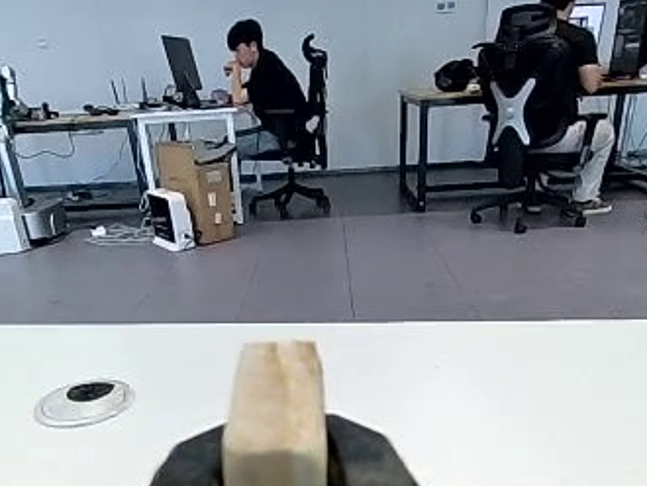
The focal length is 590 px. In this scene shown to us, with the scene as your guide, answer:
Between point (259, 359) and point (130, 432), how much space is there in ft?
0.934

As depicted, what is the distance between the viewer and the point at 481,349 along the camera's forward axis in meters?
0.414

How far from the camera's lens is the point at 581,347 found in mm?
409

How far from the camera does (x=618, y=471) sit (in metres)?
0.285

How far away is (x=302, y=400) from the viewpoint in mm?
79

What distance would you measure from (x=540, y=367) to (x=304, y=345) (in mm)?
332

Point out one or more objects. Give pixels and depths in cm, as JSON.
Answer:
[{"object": "crossbar", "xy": [273, 408], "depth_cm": 7.6}]

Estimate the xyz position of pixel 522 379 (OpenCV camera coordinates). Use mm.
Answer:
(127, 86, 375)

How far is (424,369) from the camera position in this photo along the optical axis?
394 millimetres

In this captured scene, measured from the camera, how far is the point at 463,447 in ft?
1.018

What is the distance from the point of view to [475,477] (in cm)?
28.6

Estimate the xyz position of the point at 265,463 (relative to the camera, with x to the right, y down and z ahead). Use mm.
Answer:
(-7, 26, 67)

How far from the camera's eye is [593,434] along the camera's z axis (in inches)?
12.44

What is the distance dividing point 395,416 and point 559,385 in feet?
0.354
